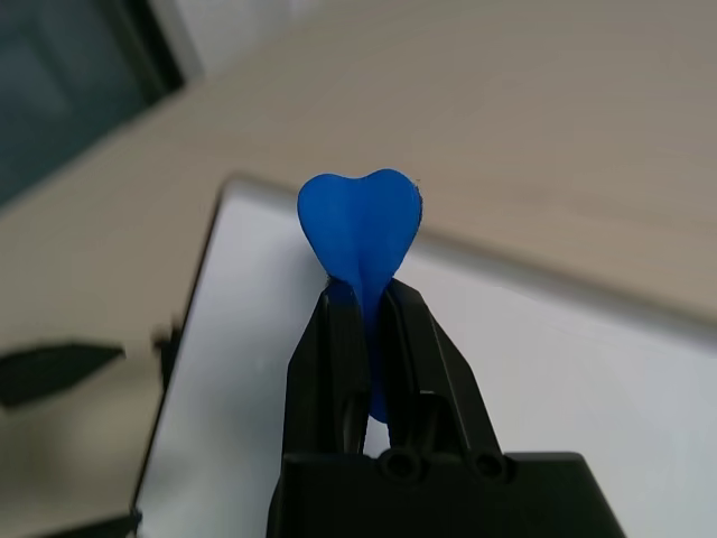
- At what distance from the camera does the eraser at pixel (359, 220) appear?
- about 119mm
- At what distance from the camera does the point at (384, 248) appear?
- about 117mm
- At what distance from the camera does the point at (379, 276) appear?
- about 116mm
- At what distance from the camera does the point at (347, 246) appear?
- about 118mm
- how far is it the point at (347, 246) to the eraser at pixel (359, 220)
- about 8mm
